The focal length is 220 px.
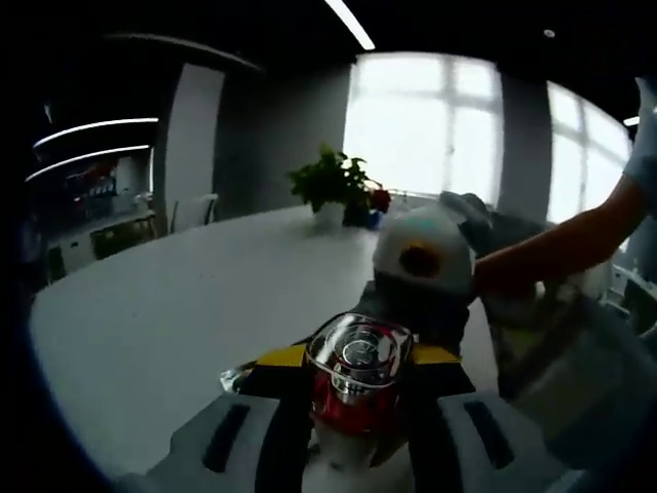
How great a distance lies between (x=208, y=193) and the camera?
2.16 meters

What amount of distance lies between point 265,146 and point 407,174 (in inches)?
68.42

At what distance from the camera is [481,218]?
0.433ft

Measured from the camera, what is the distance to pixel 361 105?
1.95m

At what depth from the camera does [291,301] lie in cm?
39.3

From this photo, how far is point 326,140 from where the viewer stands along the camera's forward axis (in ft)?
6.97

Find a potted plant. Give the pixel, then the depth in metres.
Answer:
(334,183), 0.866 metres

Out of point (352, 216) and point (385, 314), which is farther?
point (352, 216)

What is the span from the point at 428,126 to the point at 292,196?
5.574 feet

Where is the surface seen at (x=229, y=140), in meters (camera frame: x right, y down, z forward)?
(-1.720, -1.602, 2.442)

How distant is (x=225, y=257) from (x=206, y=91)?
2488mm

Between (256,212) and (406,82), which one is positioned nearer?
(406,82)

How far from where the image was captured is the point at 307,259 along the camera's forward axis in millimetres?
602

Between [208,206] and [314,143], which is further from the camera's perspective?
[314,143]

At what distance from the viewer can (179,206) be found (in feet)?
2.49

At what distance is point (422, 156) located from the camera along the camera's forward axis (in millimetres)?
1930

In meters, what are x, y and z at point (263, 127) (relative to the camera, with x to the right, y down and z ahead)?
(-1.101, -1.582, 2.267)

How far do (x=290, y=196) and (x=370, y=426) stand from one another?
8.417 feet
